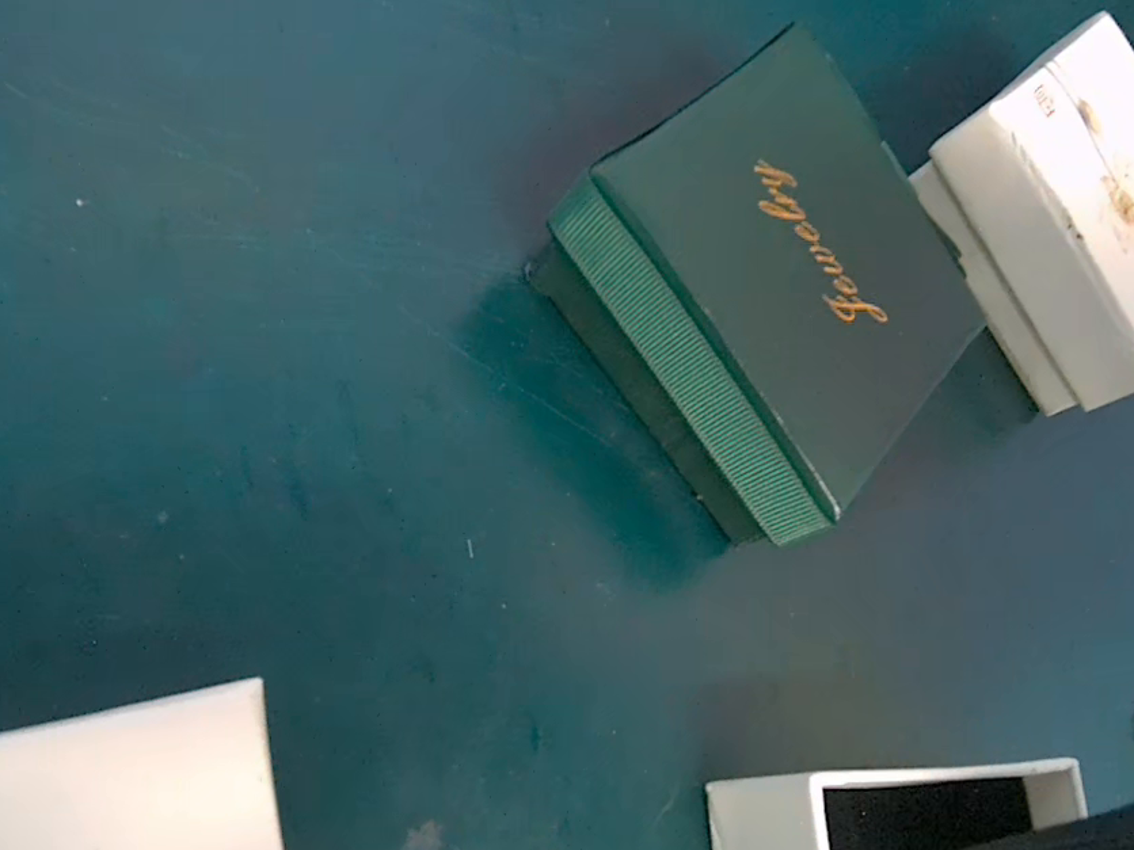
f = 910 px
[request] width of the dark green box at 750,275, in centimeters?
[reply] 8 cm
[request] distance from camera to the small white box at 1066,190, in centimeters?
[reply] 25 cm
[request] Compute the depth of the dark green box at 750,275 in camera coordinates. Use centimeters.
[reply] 19 cm
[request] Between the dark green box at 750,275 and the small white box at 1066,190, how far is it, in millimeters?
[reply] 125 mm
